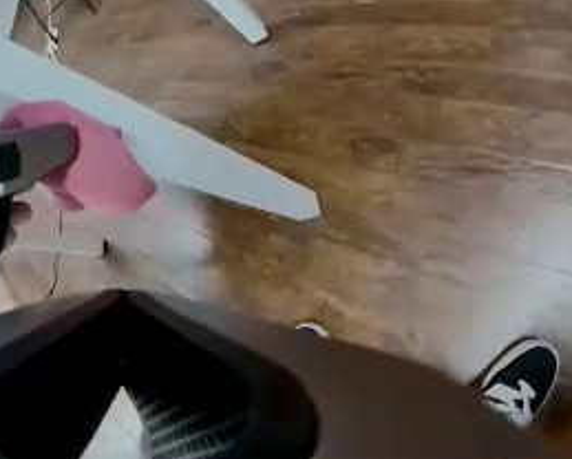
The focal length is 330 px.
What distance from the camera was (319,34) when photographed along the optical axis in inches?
31.09

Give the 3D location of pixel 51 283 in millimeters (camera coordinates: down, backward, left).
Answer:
(277, -1148, 896)

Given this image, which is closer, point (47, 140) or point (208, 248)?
point (47, 140)

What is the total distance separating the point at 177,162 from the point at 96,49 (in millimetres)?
1336

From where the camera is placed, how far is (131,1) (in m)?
1.118

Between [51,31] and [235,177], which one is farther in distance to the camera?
[51,31]

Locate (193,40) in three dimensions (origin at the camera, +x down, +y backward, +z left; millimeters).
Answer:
(-612, -954, 265)

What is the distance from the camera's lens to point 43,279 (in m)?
1.176

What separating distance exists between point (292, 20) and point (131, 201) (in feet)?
2.641

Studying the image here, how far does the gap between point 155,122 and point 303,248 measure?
1.722 ft

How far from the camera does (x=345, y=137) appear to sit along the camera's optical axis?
0.763 metres

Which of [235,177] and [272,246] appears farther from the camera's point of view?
[272,246]

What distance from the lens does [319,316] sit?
2.502ft

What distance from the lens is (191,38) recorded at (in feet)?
3.152

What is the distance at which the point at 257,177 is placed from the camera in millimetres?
518

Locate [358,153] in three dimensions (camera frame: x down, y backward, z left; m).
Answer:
(-0.155, -0.749, -0.159)

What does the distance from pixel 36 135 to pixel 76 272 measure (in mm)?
1174

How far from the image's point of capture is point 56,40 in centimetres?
139.7

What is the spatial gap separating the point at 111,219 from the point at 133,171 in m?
0.945

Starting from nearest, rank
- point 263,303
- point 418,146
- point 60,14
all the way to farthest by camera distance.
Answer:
point 418,146 → point 263,303 → point 60,14

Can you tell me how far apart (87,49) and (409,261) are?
1561mm

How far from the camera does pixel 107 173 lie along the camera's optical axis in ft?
0.680

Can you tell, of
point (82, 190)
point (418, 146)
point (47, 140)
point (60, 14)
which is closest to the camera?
point (47, 140)
